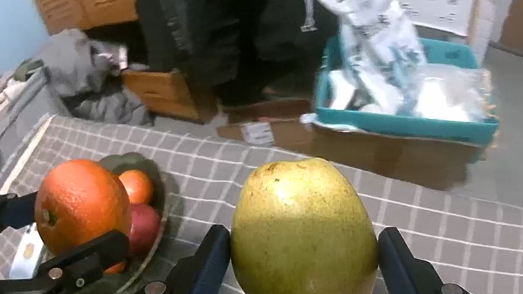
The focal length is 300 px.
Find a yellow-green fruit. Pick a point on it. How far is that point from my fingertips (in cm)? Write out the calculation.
Where the fingertips would meet: at (306, 239), depth ≈ 12.9 cm
Yellow-green fruit: at (304, 244), depth ≈ 9.6 cm
Forward = object depth - fingertip depth = 9.6 - 12.9 = -3.3 cm
Right of the fingertips ≈ -0.1 cm
Down from the fingertips ≈ -0.7 cm
Straight-line distance = √(forward² + right² + down²) = √((-3.3)² + (-0.1)² + (-0.7)²) = 3.4 cm
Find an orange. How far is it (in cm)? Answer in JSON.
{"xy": [80, 203], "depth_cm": 11.4}
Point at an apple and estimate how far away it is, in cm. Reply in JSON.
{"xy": [144, 229], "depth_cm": 31.3}
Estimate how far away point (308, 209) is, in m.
0.099
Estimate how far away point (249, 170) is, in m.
0.398
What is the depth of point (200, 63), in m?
0.597
